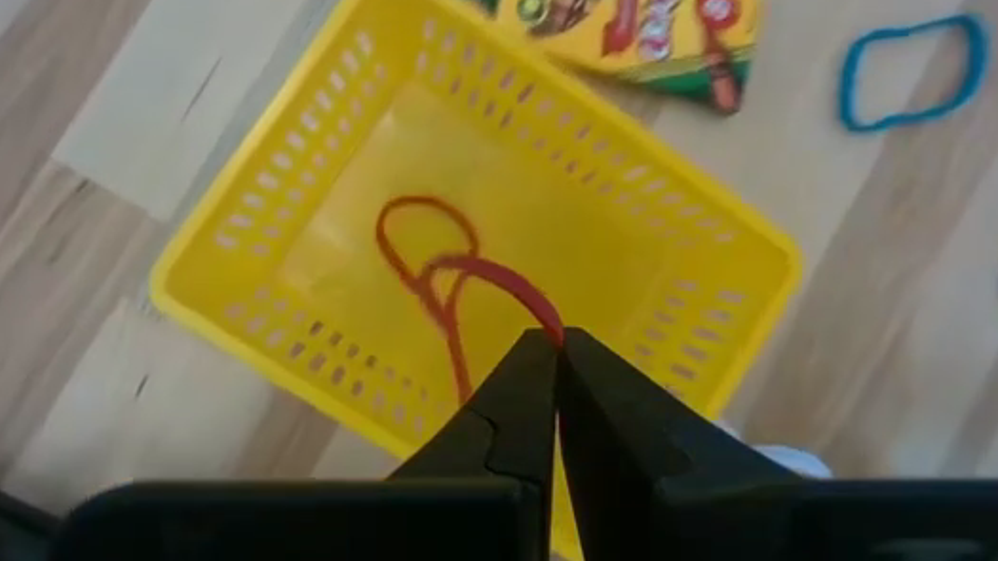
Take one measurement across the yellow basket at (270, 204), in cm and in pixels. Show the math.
Real size ≈ 11.3 cm
Edge pixels: (367, 438), (604, 100)
Size in the image = √((604 - 367)² + (438 - 100)²) = 413 px
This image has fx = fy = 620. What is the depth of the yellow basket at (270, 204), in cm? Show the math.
Depth = focal length · real size / size in the image = 620 · 11.3 / 413 = 17.0 cm
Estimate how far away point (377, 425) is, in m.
0.167
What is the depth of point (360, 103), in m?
0.198
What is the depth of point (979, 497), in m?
0.035
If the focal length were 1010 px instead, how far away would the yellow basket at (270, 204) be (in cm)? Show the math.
Depth = focal length · real size / size in the image = 1010 · 11.3 / 413 = 27.6 cm
